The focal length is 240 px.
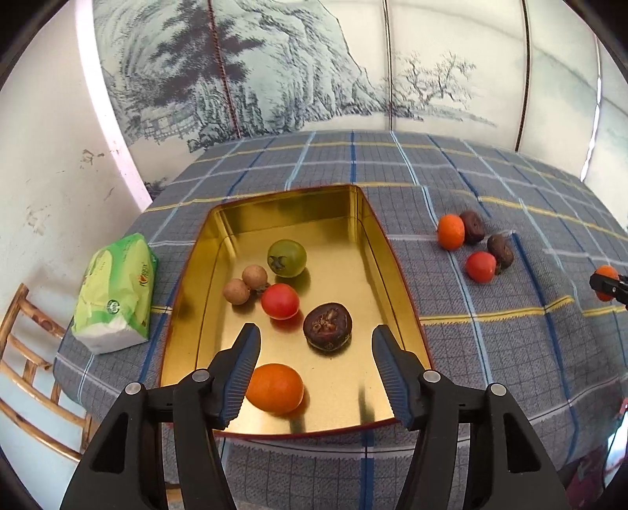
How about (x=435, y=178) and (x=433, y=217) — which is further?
(x=435, y=178)

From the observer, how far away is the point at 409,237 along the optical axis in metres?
0.27

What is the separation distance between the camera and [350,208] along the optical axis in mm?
286

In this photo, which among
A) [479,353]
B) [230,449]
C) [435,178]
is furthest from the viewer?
[435,178]

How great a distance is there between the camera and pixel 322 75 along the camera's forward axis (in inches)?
21.39

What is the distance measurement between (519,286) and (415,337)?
0.557 feet

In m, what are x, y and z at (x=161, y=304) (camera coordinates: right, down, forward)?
(-0.175, 0.044, 0.233)

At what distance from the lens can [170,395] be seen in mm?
65

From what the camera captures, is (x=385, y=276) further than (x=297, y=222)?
No

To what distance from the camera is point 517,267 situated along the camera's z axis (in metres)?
0.21

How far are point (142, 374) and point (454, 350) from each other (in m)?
0.29

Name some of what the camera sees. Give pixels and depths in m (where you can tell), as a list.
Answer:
- orange (275, 387): 0.138 m
- gold tin (365, 219)

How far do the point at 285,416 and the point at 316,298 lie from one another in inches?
4.32

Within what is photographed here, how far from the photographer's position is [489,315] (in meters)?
0.18

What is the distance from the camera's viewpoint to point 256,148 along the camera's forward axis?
1.754 feet

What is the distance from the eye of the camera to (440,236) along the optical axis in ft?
0.78

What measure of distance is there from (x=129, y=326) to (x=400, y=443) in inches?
10.10

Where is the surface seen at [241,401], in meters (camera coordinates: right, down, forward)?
(-0.028, 0.052, 0.079)
